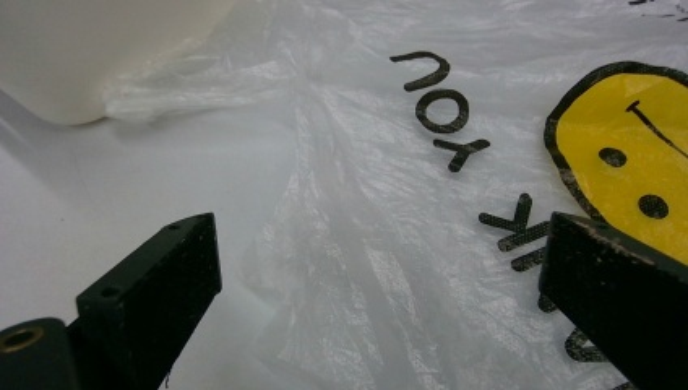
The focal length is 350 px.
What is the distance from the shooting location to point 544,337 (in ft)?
0.455

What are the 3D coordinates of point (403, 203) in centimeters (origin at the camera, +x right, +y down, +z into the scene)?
(2.9, 0.4, 17.2)

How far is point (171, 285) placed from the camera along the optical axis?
7.0 centimetres

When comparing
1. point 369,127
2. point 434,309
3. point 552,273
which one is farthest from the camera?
point 369,127

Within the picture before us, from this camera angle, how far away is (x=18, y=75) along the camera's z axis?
16.8cm

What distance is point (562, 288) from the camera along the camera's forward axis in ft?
0.275

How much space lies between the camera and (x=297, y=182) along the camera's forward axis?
0.603 ft

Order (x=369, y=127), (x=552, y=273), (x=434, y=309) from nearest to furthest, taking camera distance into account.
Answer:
(x=552, y=273), (x=434, y=309), (x=369, y=127)

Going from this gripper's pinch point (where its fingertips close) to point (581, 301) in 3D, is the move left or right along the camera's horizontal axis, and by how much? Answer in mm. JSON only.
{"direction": "right", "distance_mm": 45}

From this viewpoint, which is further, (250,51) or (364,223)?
(250,51)

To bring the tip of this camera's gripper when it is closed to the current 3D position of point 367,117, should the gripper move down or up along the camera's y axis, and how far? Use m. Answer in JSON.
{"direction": "up", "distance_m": 0.050}

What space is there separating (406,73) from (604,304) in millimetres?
174

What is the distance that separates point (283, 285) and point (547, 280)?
0.106m

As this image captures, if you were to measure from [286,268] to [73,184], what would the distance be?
0.135m

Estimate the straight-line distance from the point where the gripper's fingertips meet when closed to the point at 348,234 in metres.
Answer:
0.056

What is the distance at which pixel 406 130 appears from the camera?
0.194m

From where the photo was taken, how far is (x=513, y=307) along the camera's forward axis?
0.475 ft

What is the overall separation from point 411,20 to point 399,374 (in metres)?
0.220

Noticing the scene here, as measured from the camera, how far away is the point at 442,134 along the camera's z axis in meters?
0.191

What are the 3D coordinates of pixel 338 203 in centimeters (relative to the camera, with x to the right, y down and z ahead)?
(-0.2, 0.5, 17.5)

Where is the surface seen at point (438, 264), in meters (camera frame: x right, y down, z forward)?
(0.042, 0.031, 0.156)

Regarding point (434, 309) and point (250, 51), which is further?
point (250, 51)

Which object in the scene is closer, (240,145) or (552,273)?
(552,273)

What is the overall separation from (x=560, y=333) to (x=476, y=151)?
0.298 feet

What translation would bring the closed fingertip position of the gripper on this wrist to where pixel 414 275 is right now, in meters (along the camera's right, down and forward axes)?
(0.022, 0.029, 0.042)

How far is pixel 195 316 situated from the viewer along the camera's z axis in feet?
0.261

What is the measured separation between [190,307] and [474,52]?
0.707 feet
